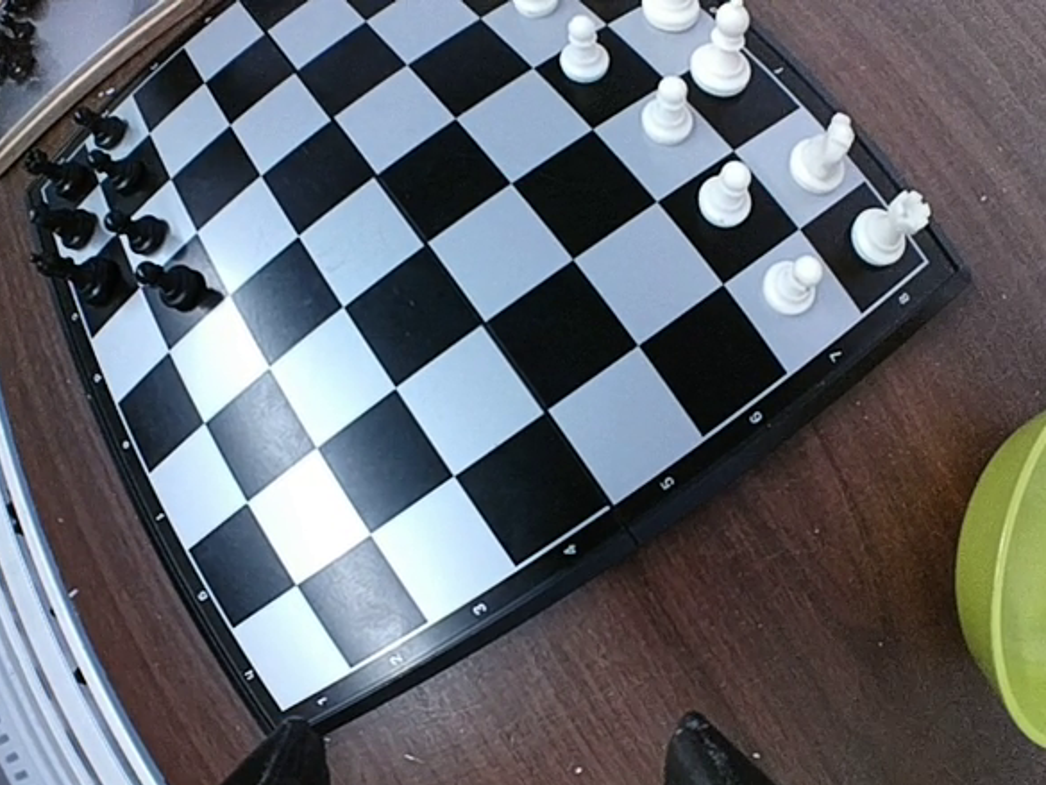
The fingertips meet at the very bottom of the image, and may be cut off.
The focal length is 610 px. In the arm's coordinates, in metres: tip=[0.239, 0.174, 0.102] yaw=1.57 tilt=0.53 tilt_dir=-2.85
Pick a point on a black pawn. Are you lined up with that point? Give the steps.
Black pawn: at (145, 233)
Where the gripper would land: (542, 626)
Gap right in the picture: about -0.138 m
Gap up in the picture: about 0.137 m
Picture right, in the arm's axes = (cos(yaw), sin(yaw)) = (cos(1.57), sin(1.57)) = (0.001, 1.000)
Picture up, in the arm's axes = (-sin(yaw), cos(yaw)) = (-1.000, 0.001)
Move = gap right * picture right + gap up * picture up = -0.138 * (0.001, 1.000) + 0.137 * (-1.000, 0.001) = (-0.137, -0.138) m
Target = tip + move = (0.239, 0.174) + (-0.137, -0.138) = (0.102, 0.036) m
Length of the move = sqrt((-0.137)^2 + (-0.138)^2) = 0.194 m
Lined up (within 0.02 m)? 0.194 >= 0.02, so no
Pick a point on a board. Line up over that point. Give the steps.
Board: at (483, 356)
Where the gripper would land: (542, 626)
Gap right in the picture: about -0.014 m
Gap up in the picture: about 0.082 m
Picture right, in the arm's axes = (cos(yaw), sin(yaw)) = (cos(1.57), sin(1.57)) = (0.001, 1.000)
Picture up, in the arm's axes = (-sin(yaw), cos(yaw)) = (-1.000, 0.001)
Move = gap right * picture right + gap up * picture up = -0.014 * (0.001, 1.000) + 0.082 * (-1.000, 0.001) = (-0.082, -0.014) m
Target = tip + move = (0.239, 0.174) + (-0.082, -0.014) = (0.157, 0.160) m
Length of the move = sqrt((-0.082)^2 + (-0.014)^2) = 0.083 m
Lined up before the move (within 0.02 m)? 0.083 >= 0.02, so no
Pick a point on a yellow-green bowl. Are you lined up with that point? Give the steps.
Yellow-green bowl: at (1000, 580)
Where the gripper would land: (542, 626)
Gap right in the picture: about 0.123 m
Gap up in the picture: about 0.014 m
Picture right, in the arm's axes = (cos(yaw), sin(yaw)) = (cos(1.57), sin(1.57)) = (0.001, 1.000)
Picture up, in the arm's axes = (-sin(yaw), cos(yaw)) = (-1.000, 0.001)
Move = gap right * picture right + gap up * picture up = 0.123 * (0.001, 1.000) + 0.014 * (-1.000, 0.001) = (-0.014, 0.123) m
Target = tip + move = (0.239, 0.174) + (-0.014, 0.123) = (0.225, 0.297) m
Length of the move = sqrt((-0.014)^2 + 0.123^2) = 0.124 m
Lined up (within 0.02 m)? 0.124 >= 0.02, so no
